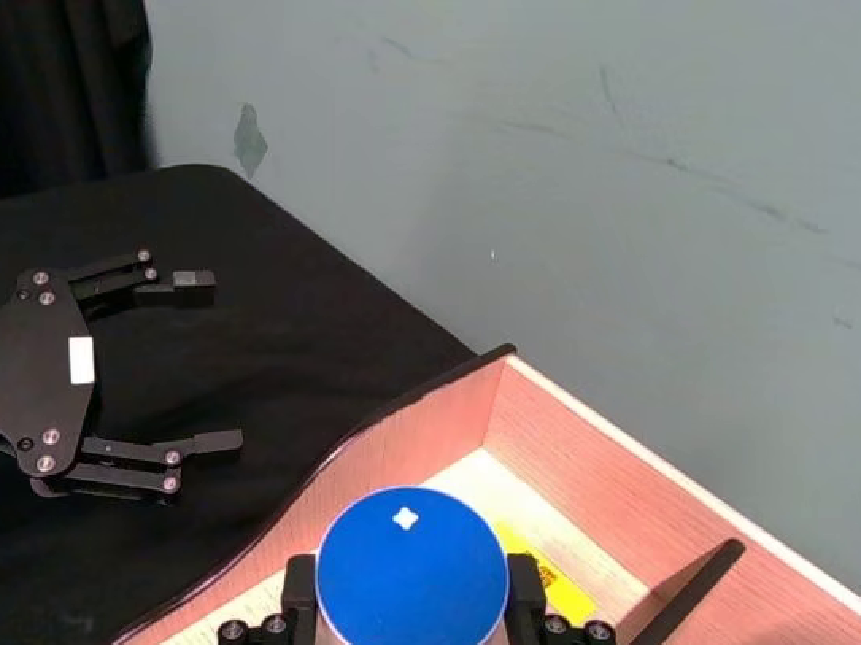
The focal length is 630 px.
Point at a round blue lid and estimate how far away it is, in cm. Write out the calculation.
Pixel: (412, 575)
Endpoints: (316, 578), (507, 578)
Apparent size = 507 - 316 = 191 px
Actual size ≈ 4.5 cm
Distance = focal length * actual size / apparent size = 630 * 4.5 / 191 = 14.8 cm
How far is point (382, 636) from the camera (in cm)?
14.0
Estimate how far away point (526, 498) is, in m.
0.269
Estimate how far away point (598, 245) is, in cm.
37.0
